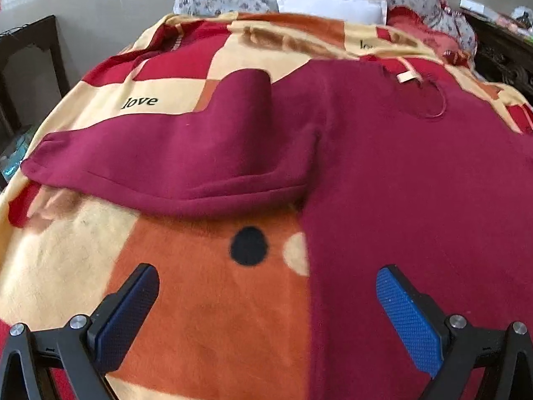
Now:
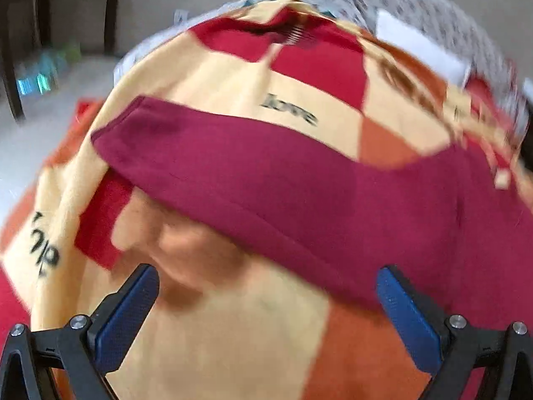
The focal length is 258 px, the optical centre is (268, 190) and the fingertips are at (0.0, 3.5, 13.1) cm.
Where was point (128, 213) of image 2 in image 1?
[36, 199]
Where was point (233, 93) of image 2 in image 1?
[106, 109]
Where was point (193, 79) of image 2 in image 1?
[85, 112]
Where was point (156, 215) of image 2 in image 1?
[48, 194]
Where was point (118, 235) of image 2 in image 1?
[30, 211]
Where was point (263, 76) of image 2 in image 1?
[126, 88]
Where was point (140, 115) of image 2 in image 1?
[45, 145]
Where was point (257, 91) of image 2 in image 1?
[119, 101]
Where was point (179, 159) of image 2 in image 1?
[65, 160]
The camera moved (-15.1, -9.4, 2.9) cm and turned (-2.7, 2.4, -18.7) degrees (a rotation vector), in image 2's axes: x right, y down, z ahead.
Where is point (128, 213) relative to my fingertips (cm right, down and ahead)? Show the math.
Same point in image 1: (36, 199)
Lens distortion: too large to triangulate
Depth by eye ≈ 14.7 cm
Right of the camera ≈ -9.0 cm
Down from the camera ≈ 1.5 cm
Offset = (right, down, depth) − fingertips = (-9.0, 1.5, 14.7) − (0.0, 3.5, 13.1) = (-9.0, -2.0, 1.6) cm
Between the fingers? no
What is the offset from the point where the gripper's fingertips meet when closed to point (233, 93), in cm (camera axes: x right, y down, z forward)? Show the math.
Same point in image 1: (106, 109)
Lens distortion: too large to triangulate
Depth by eye ≈ 24.2 cm
Right of the camera ≈ -3.5 cm
Down from the camera ≈ -9.6 cm
Offset = (right, down, depth) − fingertips = (-3.5, -9.6, 24.2) − (0.0, 3.5, 13.1) = (-3.5, -13.1, 11.1) cm
Between the fingers? no
